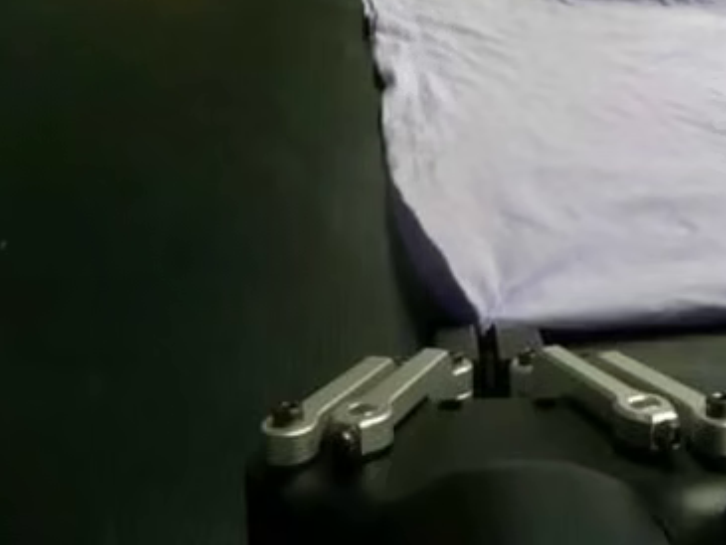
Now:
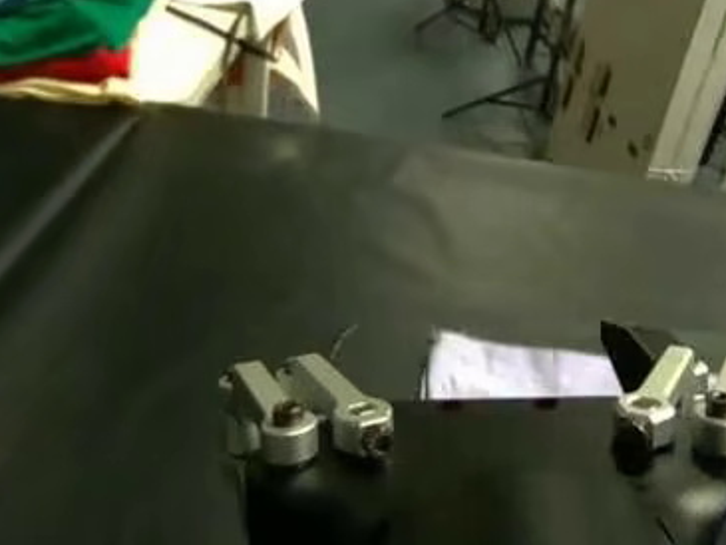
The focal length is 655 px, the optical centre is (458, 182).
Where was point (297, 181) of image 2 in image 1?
out of view
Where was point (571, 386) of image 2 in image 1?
[463, 61]
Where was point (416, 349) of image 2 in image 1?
[327, 43]
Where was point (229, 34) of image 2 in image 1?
out of view
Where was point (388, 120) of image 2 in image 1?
hidden
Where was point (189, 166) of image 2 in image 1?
out of view
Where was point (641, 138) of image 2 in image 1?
out of view
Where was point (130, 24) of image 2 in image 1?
out of view
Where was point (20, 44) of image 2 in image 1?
out of view
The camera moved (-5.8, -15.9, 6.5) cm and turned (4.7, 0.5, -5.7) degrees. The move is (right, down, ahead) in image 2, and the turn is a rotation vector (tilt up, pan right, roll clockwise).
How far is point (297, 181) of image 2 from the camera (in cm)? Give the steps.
In image 1: out of view, so can't triangulate
Estimated depth ~ 48.8 cm
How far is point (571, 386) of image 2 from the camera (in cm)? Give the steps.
In image 1: (463, 61)
Lens distortion: small
Corrected for the turn = (463, 61) rotated by (-4.7, -0.5, 5.7) degrees = (466, 117)
Disparity in y = 117 - 386 = -269 px
Pixels from centre = 117 - 182 = -65 px
Depth = (focal length * move down - pixels from centre * move ahead) / disparity = (655 * (-15.9) - (-65) * 6.5) / (-269) = (-10414.5 - (-422.5)) / (-269) = -9992 / (-269) = 37.1 cm
